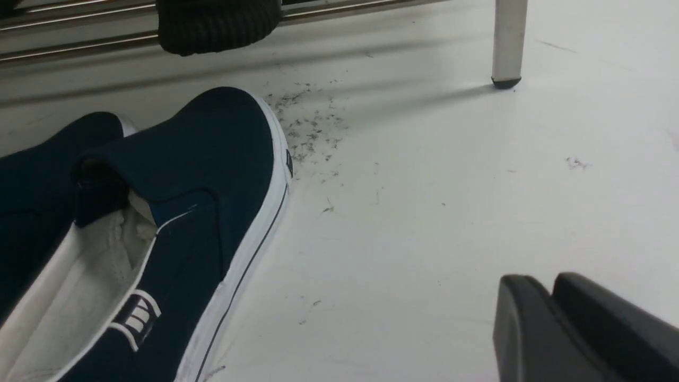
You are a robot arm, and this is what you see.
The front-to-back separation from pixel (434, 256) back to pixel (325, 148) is 3 inches.
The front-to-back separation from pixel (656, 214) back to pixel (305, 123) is 5 inches.
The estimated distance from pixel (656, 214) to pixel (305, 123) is 10 inches.
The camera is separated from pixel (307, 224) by 12 inches.
